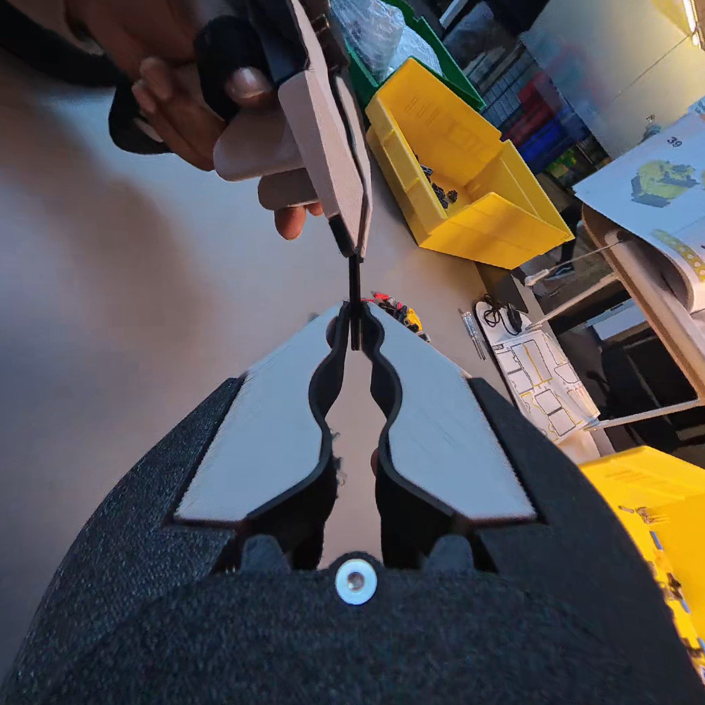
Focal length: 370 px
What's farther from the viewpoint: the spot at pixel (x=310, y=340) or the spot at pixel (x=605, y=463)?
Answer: The spot at pixel (x=605, y=463).
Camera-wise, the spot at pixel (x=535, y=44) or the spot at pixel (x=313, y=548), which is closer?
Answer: The spot at pixel (x=313, y=548).
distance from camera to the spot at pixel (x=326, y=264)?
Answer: 12.3 inches.
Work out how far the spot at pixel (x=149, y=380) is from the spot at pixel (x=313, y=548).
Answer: 4.6 inches.
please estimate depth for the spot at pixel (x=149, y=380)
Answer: 7.2 inches.
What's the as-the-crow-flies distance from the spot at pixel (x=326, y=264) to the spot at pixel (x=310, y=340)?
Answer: 8.4 inches.
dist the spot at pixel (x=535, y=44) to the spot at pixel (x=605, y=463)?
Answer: 228.4 inches.
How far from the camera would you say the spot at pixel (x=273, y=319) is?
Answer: 9.8 inches.
